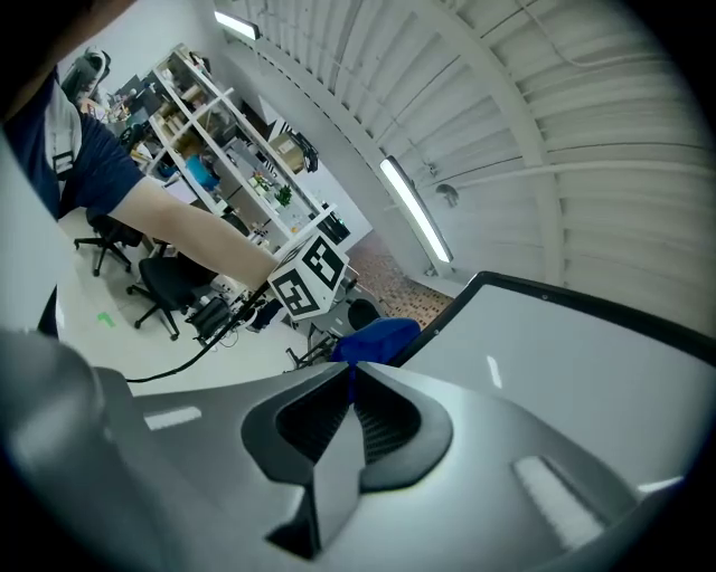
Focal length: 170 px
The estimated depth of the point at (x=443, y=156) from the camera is 3.9 ft.
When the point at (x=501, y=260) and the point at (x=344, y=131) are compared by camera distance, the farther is the point at (x=344, y=131).
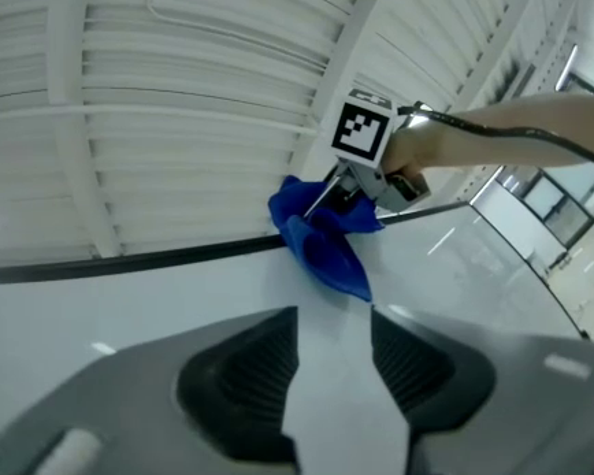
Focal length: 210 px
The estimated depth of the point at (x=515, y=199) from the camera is 10.2 ft.
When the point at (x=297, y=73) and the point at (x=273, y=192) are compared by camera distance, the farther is the point at (x=273, y=192).
